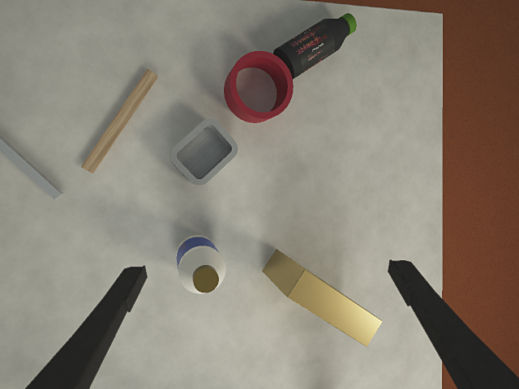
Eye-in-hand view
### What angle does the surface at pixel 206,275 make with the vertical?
approx. 90°

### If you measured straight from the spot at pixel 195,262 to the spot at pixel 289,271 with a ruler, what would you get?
approx. 13.6 centimetres

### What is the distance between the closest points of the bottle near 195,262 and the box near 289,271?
approx. 8.0 centimetres

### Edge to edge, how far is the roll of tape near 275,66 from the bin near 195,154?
approx. 3.4 centimetres

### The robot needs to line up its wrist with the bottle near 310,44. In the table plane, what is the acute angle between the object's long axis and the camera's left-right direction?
approx. 34°

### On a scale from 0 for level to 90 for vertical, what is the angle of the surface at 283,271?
approx. 90°

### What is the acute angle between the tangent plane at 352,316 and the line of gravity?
approx. 90°

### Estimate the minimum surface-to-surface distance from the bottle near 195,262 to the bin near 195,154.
approx. 7.8 centimetres

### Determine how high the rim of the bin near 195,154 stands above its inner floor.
approx. 2.8 centimetres

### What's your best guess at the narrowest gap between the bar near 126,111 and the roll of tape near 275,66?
approx. 9.5 centimetres

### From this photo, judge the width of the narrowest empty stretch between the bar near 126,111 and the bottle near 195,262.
approx. 15.6 centimetres

